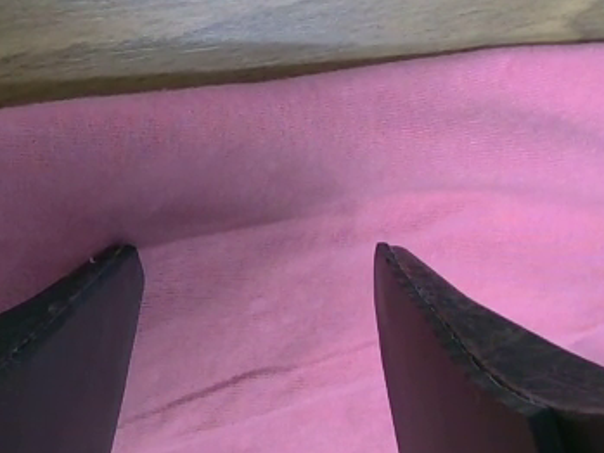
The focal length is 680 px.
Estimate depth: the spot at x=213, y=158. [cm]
Roughly 14.9cm.

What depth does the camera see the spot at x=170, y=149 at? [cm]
Roughly 14.3cm.

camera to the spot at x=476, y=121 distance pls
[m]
Roughly 0.184m.

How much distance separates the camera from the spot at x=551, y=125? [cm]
Roughly 19.9cm.

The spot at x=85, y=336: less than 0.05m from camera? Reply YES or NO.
NO.

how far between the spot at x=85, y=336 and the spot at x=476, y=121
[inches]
Roughly 4.7in.

